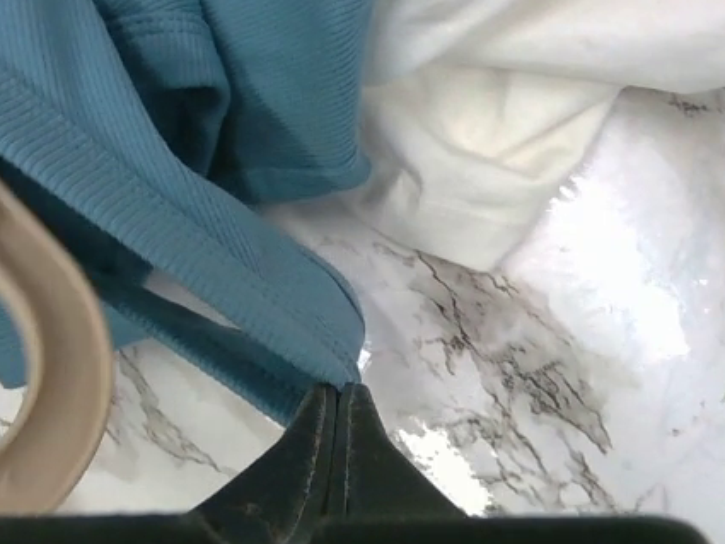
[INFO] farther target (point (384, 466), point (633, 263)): point (633, 263)
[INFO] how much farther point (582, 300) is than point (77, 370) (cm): 9.1
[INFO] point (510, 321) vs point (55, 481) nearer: point (55, 481)
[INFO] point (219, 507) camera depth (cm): 8.0
